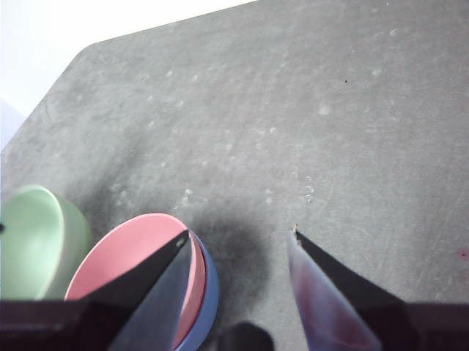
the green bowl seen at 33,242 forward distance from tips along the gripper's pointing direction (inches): 10.8
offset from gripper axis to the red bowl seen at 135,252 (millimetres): 118 left; 144 down
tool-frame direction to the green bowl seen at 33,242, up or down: down
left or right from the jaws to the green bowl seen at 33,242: left
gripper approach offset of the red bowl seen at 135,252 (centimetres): 21.0
